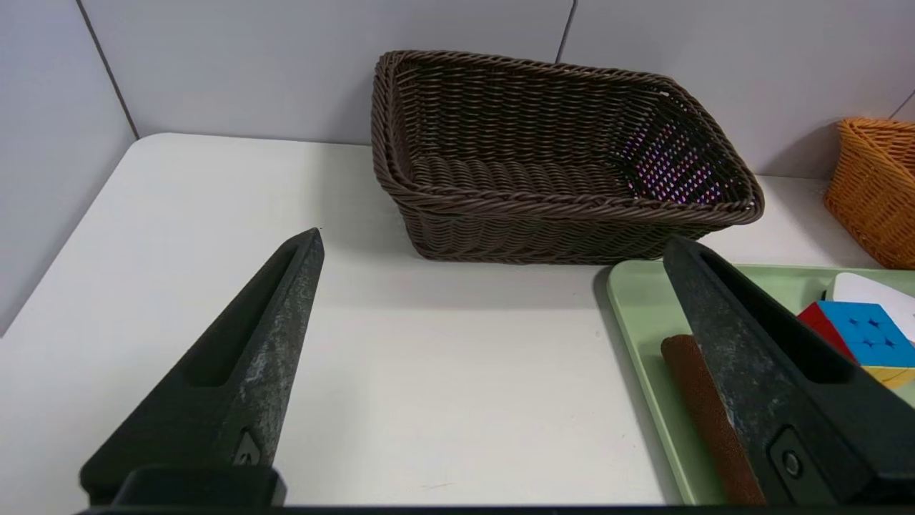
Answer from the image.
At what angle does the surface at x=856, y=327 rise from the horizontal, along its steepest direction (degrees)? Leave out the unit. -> 1
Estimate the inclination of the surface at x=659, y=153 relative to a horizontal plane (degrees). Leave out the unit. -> 77
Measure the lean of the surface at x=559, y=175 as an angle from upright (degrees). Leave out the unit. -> 88
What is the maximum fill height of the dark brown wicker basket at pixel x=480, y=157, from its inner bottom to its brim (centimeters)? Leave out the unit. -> 9.3
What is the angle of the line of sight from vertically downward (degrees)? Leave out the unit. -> 43
